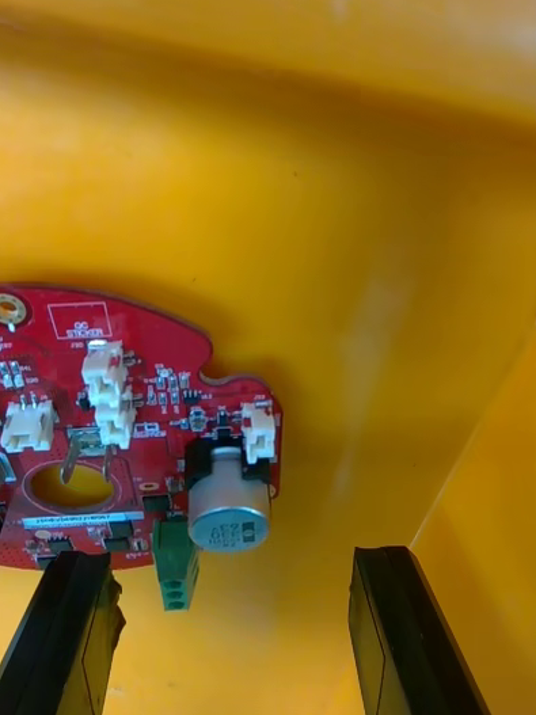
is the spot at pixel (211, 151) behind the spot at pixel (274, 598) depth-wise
no
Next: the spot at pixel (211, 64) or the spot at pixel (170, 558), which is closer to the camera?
Closer: the spot at pixel (211, 64)
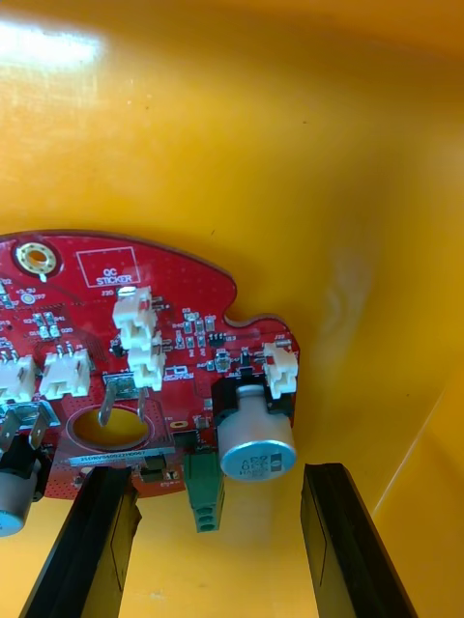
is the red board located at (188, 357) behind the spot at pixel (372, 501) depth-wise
no
